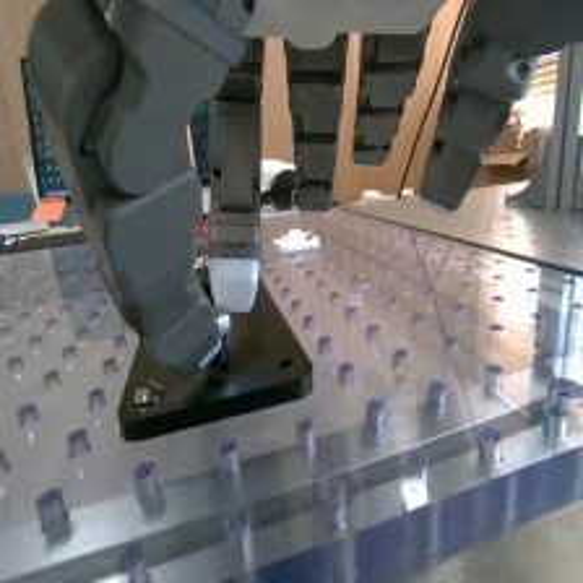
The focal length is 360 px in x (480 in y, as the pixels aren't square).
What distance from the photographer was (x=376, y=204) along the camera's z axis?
1.921 ft

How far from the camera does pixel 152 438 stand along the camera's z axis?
11.9 cm

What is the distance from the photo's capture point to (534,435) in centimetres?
10.5

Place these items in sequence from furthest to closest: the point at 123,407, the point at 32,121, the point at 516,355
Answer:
the point at 32,121, the point at 516,355, the point at 123,407

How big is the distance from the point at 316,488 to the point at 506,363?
90 mm

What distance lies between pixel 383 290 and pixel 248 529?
0.16 meters

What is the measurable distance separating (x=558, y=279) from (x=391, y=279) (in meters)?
0.10

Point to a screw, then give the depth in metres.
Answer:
(149,394), 0.127 metres

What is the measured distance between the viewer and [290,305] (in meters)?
0.21

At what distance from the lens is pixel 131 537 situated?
3.48 inches

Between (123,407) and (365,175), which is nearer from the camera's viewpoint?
(123,407)

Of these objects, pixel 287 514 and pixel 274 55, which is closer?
pixel 287 514

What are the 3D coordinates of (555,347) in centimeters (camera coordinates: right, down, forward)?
(10.7, 1.8, 14.5)

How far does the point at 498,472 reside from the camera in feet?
0.31

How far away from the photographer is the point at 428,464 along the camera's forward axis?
0.10 m

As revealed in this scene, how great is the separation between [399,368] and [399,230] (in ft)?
0.84

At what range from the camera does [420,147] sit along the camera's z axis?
3.04 metres

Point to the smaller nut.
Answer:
(225, 329)

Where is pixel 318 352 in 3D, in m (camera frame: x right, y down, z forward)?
(0.011, 0.021, 0.161)
